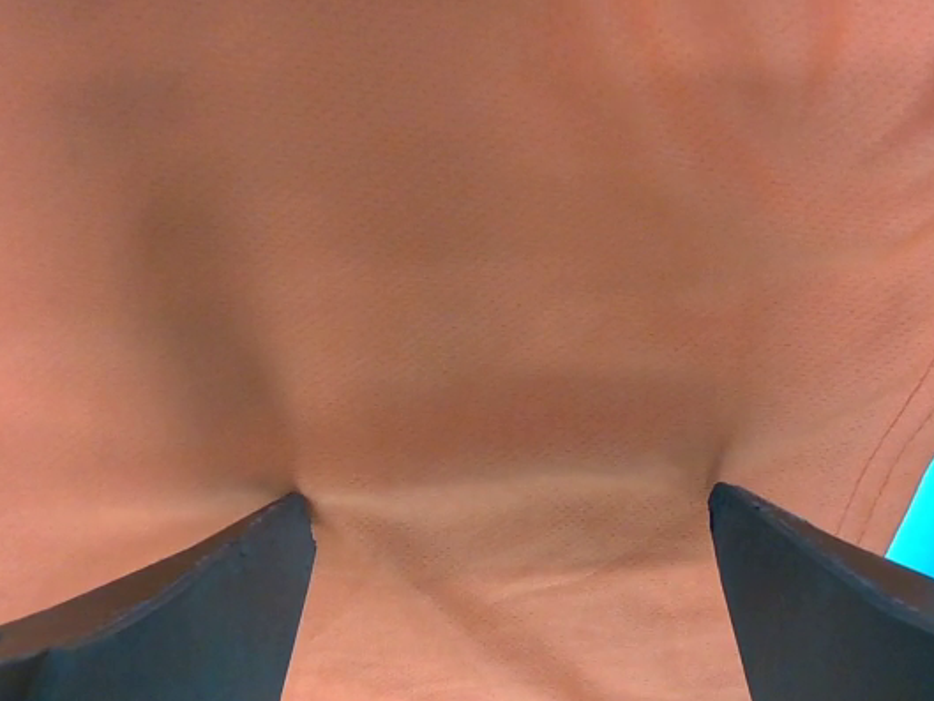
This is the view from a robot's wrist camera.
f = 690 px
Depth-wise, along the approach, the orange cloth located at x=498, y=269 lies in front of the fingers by 2.0 centimeters.
